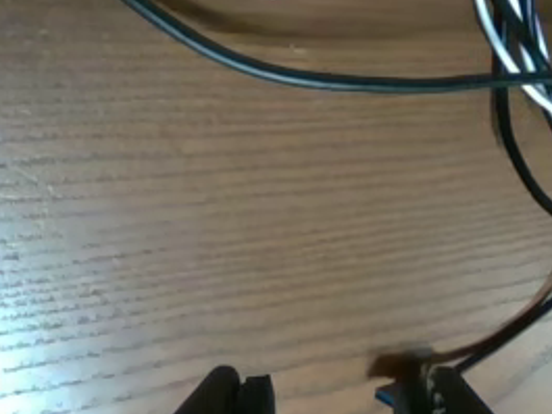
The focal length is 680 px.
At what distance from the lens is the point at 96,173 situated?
18.2 centimetres

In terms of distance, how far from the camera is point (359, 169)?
0.225 meters

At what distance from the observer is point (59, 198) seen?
180 mm

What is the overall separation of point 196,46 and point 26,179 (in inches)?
2.15

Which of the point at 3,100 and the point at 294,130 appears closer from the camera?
the point at 3,100

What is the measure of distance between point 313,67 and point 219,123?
34 millimetres

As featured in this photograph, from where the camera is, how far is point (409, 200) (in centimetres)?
24.1

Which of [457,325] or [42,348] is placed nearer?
[42,348]

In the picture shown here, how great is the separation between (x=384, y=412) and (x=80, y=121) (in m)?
0.167

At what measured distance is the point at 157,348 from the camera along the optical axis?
0.682ft

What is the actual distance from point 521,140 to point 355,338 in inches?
4.02

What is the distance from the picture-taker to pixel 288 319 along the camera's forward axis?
9.05 inches

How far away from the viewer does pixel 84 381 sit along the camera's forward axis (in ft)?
0.655

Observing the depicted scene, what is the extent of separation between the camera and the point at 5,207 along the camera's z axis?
174 millimetres

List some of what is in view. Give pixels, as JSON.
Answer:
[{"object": "black cord", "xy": [500, 335]}]

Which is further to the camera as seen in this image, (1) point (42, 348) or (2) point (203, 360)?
(2) point (203, 360)

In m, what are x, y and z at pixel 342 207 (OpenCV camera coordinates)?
(0.023, 0.000, 0.227)

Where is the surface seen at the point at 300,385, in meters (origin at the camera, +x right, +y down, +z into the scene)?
(0.009, 0.063, 0.242)
